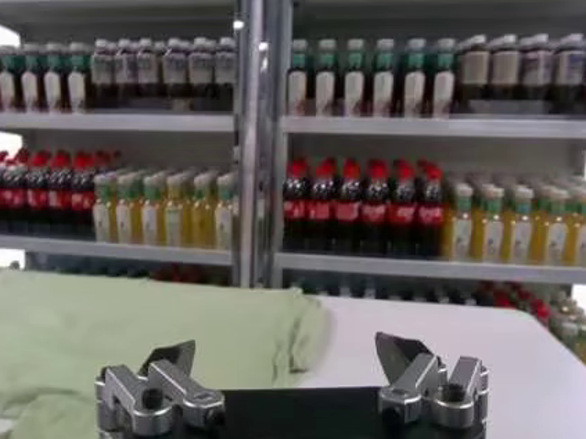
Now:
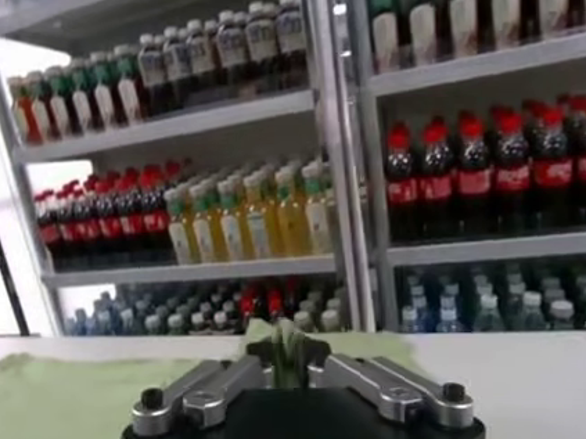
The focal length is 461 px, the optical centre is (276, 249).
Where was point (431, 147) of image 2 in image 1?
[319, 179]
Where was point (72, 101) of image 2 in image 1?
[21, 80]
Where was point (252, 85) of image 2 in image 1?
[187, 102]
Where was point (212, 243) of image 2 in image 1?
[131, 227]
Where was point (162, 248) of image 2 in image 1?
[84, 225]
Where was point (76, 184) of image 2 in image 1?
[7, 154]
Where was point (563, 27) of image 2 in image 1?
[418, 111]
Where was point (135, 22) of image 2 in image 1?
[90, 23]
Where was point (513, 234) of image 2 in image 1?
[369, 255]
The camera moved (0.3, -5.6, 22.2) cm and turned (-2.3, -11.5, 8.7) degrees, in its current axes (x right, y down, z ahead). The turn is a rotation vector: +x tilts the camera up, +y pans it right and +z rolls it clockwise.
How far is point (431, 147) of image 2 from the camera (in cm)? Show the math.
In image 1: (319, 179)
Lens distortion: small
Without the rotation = (319, 179) rotated by (2.3, 11.5, -8.7) degrees = (402, 144)
Shift in x = 402 - 431 = -29 px
Pixels from centre = 402 - 276 = 126 px
Depth = (focal length · move right - pixels from centre · move ahead) / shift = (461 · 0.3 - 126 · 22.2) / (-29) = (138.3 - 2797.2) / (-29) = -2658.9 / (-29) = 91.7 cm
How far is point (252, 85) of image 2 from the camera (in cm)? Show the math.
In image 1: (187, 102)
Lens distortion: small
Without the rotation = (187, 102) rotated by (2.3, 11.5, -8.7) degrees = (257, 93)
Shift in y = 93 - 85 = 8 px, too small to triangulate
Estimated depth ≈ 104.0 cm
